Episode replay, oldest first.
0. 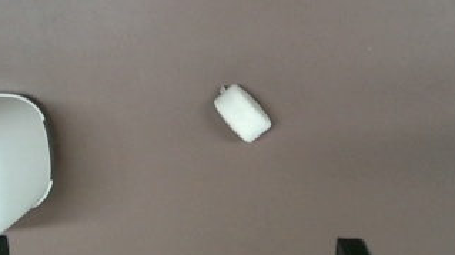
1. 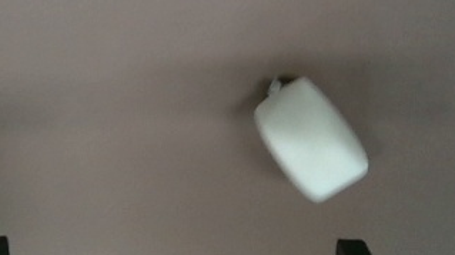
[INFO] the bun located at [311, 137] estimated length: 7 cm
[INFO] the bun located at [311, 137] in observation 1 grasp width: 4 cm
